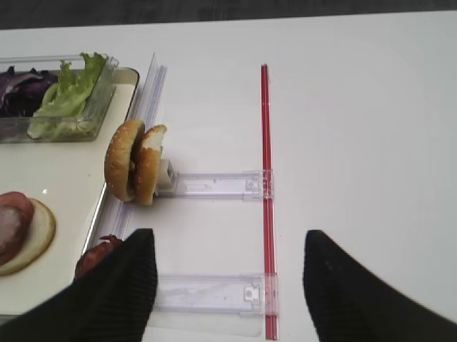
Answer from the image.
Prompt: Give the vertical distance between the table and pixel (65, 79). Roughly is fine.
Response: ~47 mm

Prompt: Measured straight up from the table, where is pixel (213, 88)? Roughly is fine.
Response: ~0 mm

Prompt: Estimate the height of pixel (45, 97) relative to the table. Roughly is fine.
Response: ~38 mm

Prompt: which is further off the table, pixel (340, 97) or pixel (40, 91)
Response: Pixel (40, 91)

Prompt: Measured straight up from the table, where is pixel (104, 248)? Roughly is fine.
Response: ~61 mm

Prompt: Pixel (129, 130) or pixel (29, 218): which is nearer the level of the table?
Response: Pixel (29, 218)

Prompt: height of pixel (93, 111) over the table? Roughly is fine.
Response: ~33 mm

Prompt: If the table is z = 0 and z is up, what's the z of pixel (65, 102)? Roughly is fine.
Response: ~47 mm

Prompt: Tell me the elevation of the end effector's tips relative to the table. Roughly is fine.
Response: ~228 mm

